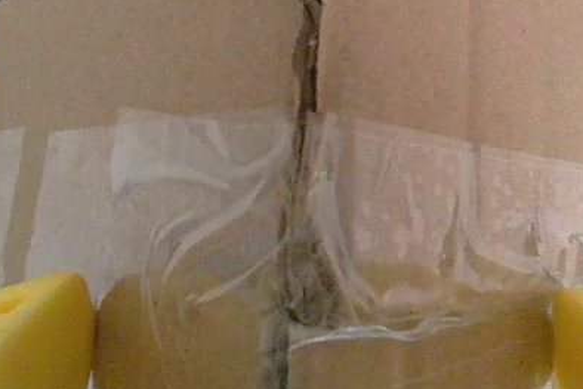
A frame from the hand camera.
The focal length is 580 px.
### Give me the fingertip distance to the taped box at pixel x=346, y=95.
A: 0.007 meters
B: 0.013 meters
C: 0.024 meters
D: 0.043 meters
D

